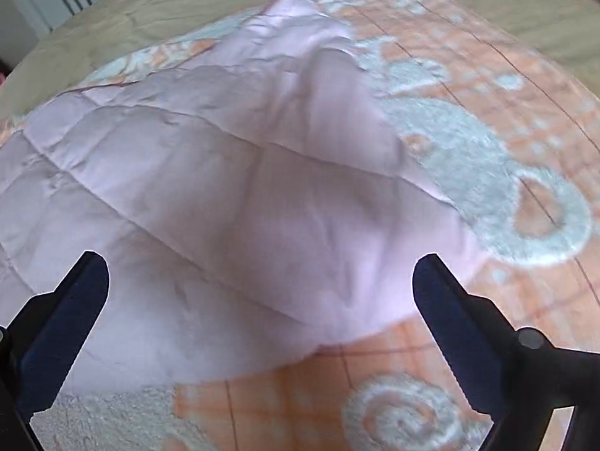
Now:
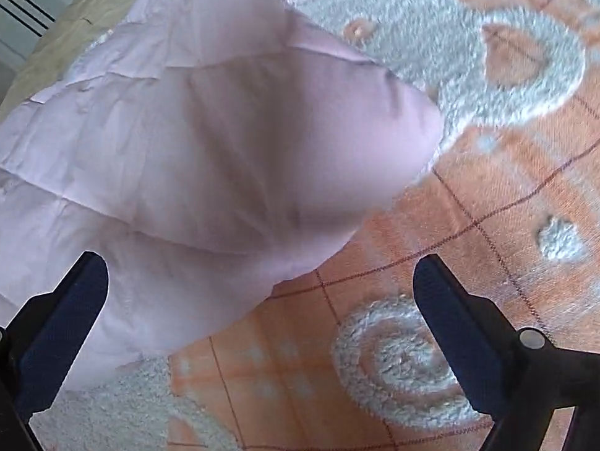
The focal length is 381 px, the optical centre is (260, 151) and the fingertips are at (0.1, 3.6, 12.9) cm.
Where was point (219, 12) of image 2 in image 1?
[341, 120]
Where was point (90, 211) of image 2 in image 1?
[164, 246]
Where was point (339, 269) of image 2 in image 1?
[360, 345]
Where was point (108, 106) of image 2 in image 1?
[201, 154]
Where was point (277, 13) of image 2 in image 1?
[391, 141]
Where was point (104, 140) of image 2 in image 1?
[192, 185]
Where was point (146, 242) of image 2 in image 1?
[222, 292]
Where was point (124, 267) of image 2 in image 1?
[193, 306]
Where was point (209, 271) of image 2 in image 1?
[265, 326]
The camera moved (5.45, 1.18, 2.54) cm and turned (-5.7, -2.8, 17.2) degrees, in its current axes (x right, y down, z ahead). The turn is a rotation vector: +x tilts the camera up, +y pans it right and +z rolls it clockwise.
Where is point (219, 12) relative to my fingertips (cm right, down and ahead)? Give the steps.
Same point in image 1: (341, 120)
Lens distortion: small
Corrected for the turn = (341, 120) rotated by (5.7, 2.8, -17.2) degrees = (343, 55)
Disparity in x = 343 - 219 = 124 px
Pixels from centre = 343 - 260 = 83 px
Depth = (focal length * move right - pixels from centre * move ahead) / disparity = (381 * 5.45 - 83 * 2.54) / 124 = (2076.45 - 210.82) / 124 = 1865.63 / 124 = 15.0 cm
Right of the camera: about -1.7 cm
Down from the camera: about -5.8 cm
Offset = (right, down, depth) - fingertips = (-1.7, -5.8, 15.0) - (0.1, 3.6, 12.9) = (-1.8, -9.4, 2.1) cm
Between the fingers? no
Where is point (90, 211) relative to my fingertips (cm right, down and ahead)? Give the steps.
Same point in image 1: (164, 246)
Lens distortion: too large to triangulate
Estimated depth: about 16.5 cm
Right of the camera: about -8.0 cm
Down from the camera: about 2.8 cm
Offset = (right, down, depth) - fingertips = (-8.0, 2.8, 16.5) - (0.1, 3.6, 12.9) = (-8.1, -0.8, 3.6) cm
Between the fingers? no
